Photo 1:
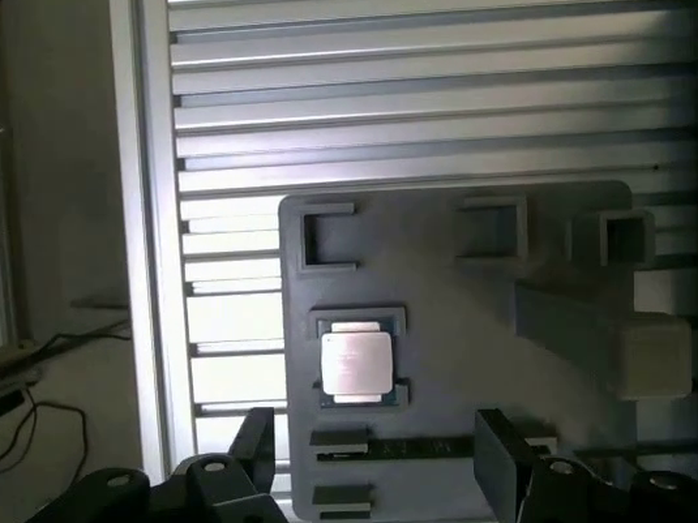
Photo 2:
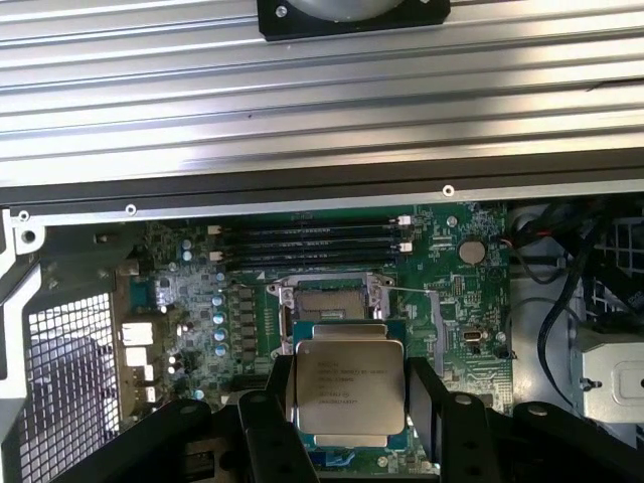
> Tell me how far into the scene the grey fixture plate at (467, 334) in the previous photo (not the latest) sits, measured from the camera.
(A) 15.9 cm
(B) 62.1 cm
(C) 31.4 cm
C
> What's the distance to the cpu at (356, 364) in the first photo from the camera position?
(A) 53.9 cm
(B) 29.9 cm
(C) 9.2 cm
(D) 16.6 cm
B
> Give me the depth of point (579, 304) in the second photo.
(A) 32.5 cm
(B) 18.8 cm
A
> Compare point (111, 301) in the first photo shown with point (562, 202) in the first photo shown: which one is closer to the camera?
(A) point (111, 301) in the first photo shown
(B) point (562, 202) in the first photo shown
B
